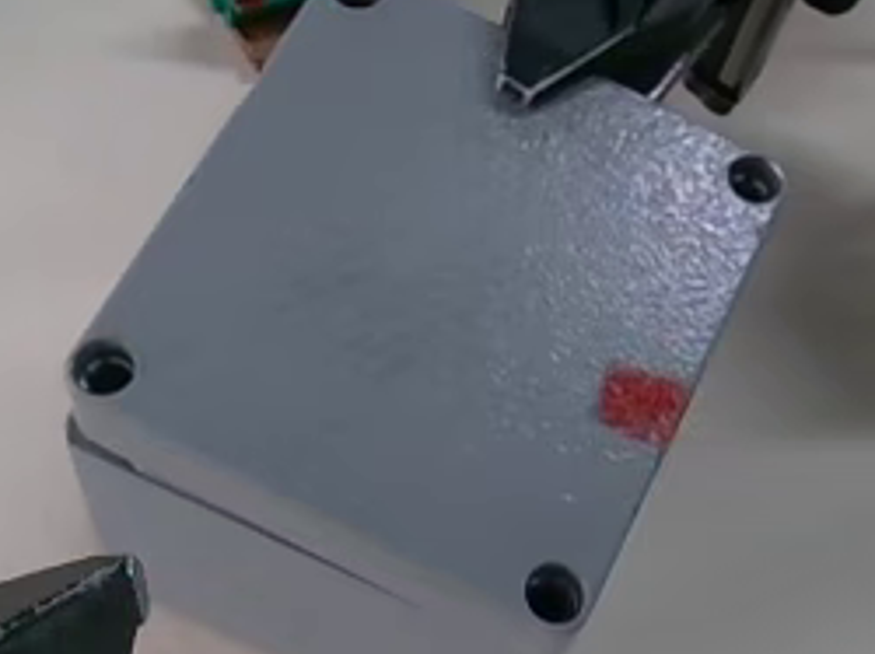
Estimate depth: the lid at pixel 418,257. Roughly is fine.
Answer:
18 centimetres
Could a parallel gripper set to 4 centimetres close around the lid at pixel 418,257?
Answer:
no
